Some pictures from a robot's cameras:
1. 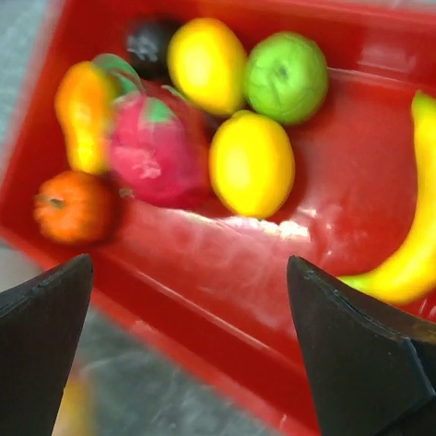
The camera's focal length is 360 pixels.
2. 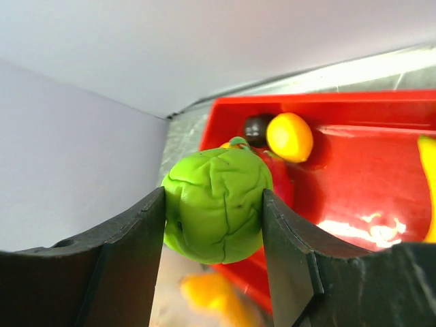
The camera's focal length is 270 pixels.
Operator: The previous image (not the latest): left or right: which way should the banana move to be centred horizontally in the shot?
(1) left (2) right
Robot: 1
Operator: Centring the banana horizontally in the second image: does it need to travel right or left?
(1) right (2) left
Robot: 2
